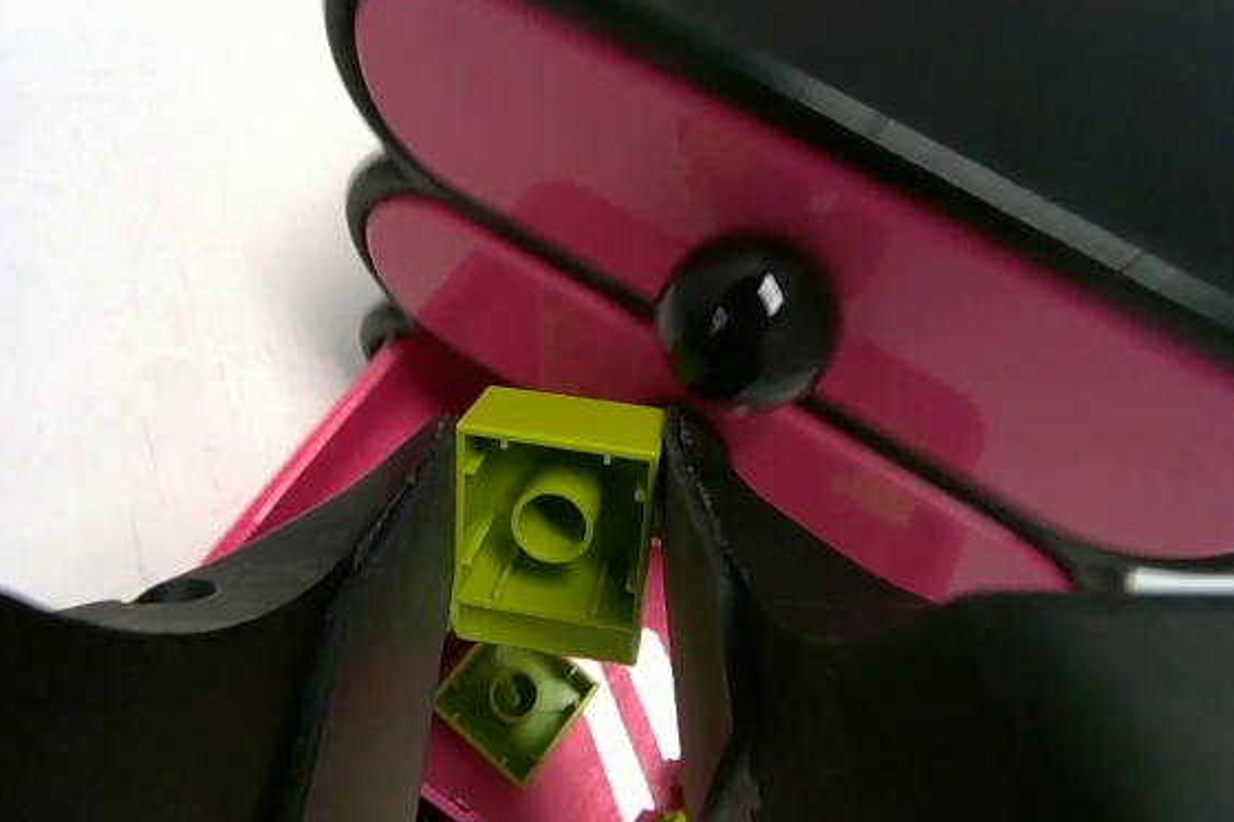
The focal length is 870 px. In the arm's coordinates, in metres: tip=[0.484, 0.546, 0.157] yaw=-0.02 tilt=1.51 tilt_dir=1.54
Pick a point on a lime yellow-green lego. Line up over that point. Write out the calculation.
Lime yellow-green lego: pixel (556, 523)
Going straight down, the gripper lands at: (561, 437)
Offset right in the picture: about 0.000 m
Offset up in the picture: about -0.016 m
Picture right, in the arm's axes = (cos(yaw), sin(yaw)) = (cos(-0.02), sin(-0.02)) = (1.000, -0.020)
Picture up, in the arm's axes = (-sin(yaw), cos(yaw)) = (0.020, 1.000)
Move = offset right * picture right + offset up * picture up = 0.000 * (1.000, -0.020) + (-0.016) * (0.020, 1.000) = (0.000, -0.016) m
Target = tip + move = (0.484, 0.546) + (0.000, -0.016) = (0.484, 0.530) m
Length of the move = sqrt(0.000^2 + (-0.016)^2) = 0.016 m
Lined up before the move (within 0.02 m)? 0.016 < 0.02, so yes
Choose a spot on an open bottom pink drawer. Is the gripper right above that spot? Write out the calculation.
Open bottom pink drawer: pixel (344, 439)
Going straight down, the gripper lands at: (561, 437)
Offset right in the picture: about -0.047 m
Offset up in the picture: about 0.043 m
Picture right, in the arm's axes = (cos(yaw), sin(yaw)) = (cos(-0.02), sin(-0.02)) = (1.000, -0.020)
Picture up, in the arm's axes = (-sin(yaw), cos(yaw)) = (0.020, 1.000)
Move = offset right * picture right + offset up * picture up = -0.047 * (1.000, -0.020) + 0.043 * (0.020, 1.000) = (-0.046, 0.044) m
Target = tip + move = (0.484, 0.546) + (-0.046, 0.044) = (0.438, 0.590) m
Length of the move = sqrt((-0.046)^2 + 0.044^2) = 0.064 m
Lined up (within 0.02 m)? 0.064 >= 0.02, so no
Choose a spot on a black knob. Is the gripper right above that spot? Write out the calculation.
Black knob: pixel (748, 320)
Going straight down, the gripper lands at: (561, 437)
Offset right in the picture: about 0.023 m
Offset up in the picture: about 0.003 m
Picture right, in the arm's axes = (cos(yaw), sin(yaw)) = (cos(-0.02), sin(-0.02)) = (1.000, -0.020)
Picture up, in the arm's axes = (-sin(yaw), cos(yaw)) = (0.020, 1.000)
Move = offset right * picture right + offset up * picture up = 0.023 * (1.000, -0.020) + 0.003 * (0.020, 1.000) = (0.023, 0.003) m
Target = tip + move = (0.484, 0.546) + (0.023, 0.003) = (0.507, 0.549) m
Length of the move = sqrt(0.023^2 + 0.003^2) = 0.023 m
Lined up (within 0.02 m)? 0.023 >= 0.02, so no
